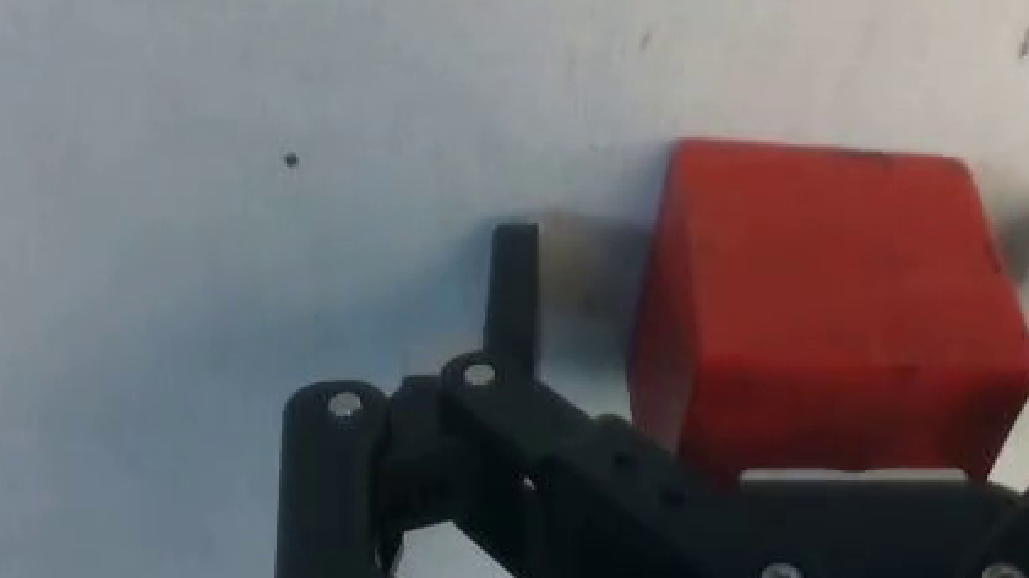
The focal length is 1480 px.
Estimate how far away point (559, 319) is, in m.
0.264
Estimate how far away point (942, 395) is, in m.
0.209
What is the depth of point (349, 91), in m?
0.227
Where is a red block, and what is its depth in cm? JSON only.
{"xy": [824, 331], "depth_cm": 20.8}
